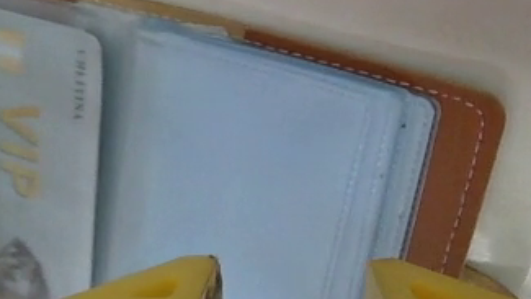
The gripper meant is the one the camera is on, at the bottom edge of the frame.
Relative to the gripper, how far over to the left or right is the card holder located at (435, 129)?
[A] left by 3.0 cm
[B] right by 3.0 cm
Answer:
B
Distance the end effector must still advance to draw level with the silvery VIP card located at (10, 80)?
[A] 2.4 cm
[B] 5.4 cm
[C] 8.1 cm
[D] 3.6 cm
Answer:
C
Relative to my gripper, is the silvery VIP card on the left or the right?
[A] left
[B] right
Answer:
A
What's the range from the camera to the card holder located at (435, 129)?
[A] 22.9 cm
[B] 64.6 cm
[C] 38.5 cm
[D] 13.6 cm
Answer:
D
